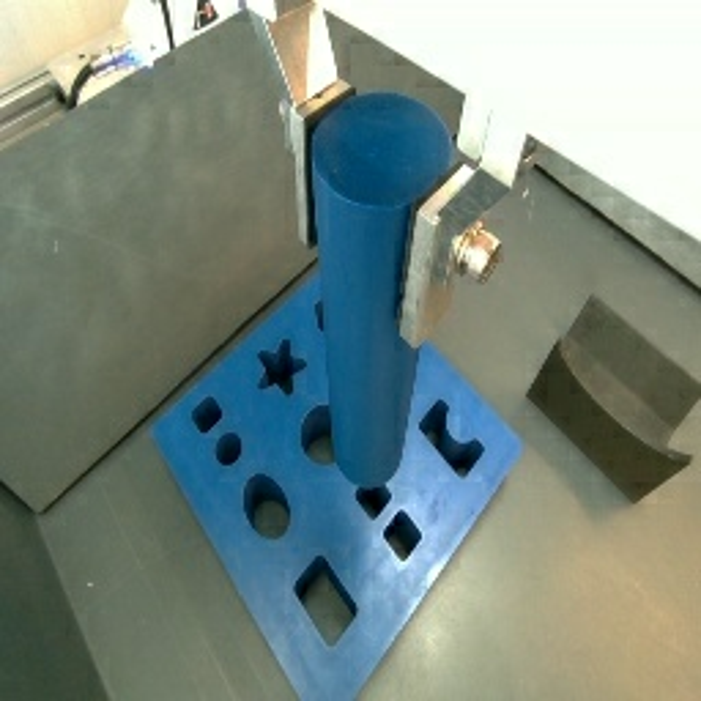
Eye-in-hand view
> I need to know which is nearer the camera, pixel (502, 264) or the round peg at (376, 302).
round peg at (376, 302)
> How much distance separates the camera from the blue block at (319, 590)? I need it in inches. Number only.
14.0
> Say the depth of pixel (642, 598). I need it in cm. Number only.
35.9
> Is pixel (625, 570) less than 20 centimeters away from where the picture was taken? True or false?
False
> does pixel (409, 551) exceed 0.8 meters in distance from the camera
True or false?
False
